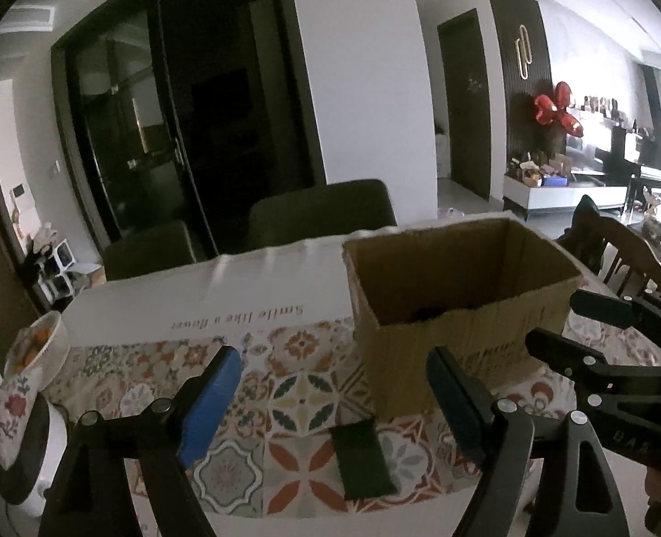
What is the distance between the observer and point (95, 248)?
1361 millimetres

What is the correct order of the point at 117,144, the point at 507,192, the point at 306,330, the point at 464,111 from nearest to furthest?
the point at 306,330 < the point at 117,144 < the point at 507,192 < the point at 464,111

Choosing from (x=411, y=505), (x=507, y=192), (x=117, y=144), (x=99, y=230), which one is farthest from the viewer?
(x=507, y=192)

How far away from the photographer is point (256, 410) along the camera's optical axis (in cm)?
30.6

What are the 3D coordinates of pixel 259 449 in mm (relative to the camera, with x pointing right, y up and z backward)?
(-81, -203, -259)

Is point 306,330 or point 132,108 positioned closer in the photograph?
point 306,330

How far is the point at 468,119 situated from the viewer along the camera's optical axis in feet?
8.173

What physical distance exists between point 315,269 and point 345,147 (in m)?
0.922

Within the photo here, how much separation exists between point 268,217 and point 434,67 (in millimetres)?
3484

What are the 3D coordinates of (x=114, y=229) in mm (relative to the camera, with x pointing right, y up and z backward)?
(-1421, 265, -1426)

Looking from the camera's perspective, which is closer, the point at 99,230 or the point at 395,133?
the point at 395,133

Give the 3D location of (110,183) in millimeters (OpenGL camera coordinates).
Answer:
(-1377, 543, -1289)

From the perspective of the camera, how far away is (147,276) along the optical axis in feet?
2.229

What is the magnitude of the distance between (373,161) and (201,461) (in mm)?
1360

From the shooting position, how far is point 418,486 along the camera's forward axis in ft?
0.651

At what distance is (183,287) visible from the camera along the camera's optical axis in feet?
1.938

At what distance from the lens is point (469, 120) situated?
8.132 ft

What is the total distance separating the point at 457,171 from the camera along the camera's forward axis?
305.2 centimetres

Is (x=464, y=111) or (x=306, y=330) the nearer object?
(x=306, y=330)

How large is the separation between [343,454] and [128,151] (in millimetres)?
1784

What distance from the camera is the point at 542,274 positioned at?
0.861 ft

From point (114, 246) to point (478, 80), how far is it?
3150mm

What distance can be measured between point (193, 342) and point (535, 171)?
8.244 ft
